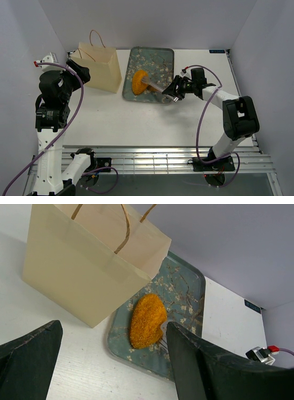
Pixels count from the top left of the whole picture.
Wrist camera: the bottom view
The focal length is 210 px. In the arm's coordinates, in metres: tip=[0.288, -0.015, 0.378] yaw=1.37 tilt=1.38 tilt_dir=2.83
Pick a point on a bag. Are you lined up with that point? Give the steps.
Bag: pixel (82, 263)
Spot straight below the gripper: (37, 379)
Gap right in the picture ≈ 0.016 m
Gap up in the picture ≈ 0.166 m
Picture right, in the arm's axes = (cos(yaw), sin(yaw)) = (cos(1.37), sin(1.37)) = (0.199, 0.980)
Picture up, in the arm's axes = (-sin(yaw), cos(yaw)) = (-0.980, 0.199)
Move = gap right * picture right + gap up * picture up = 0.016 * (0.199, 0.980) + 0.166 * (-0.980, 0.199) = (-0.159, 0.049) m
New position = tip + move = (0.288, -0.015) + (-0.159, 0.049) = (0.129, 0.034) m
Distance to move = sqrt((-0.159)^2 + 0.049^2) = 0.166 m
Lined up (within 0.02 m)? 0.166 >= 0.02, so no
